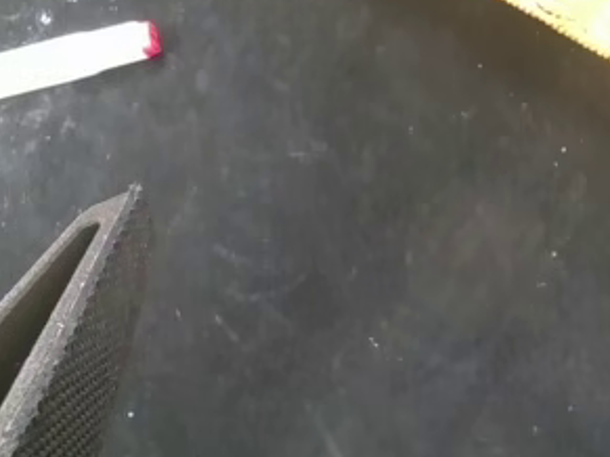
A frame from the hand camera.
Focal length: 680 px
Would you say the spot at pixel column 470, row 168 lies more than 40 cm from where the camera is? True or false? False
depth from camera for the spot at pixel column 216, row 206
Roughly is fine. About 28 cm
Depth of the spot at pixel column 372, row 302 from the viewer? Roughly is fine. About 27 cm
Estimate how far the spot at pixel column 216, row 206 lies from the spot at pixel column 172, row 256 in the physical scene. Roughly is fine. About 3 cm
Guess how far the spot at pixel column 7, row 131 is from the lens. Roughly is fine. About 31 cm
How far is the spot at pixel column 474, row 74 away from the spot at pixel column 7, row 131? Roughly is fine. About 20 cm
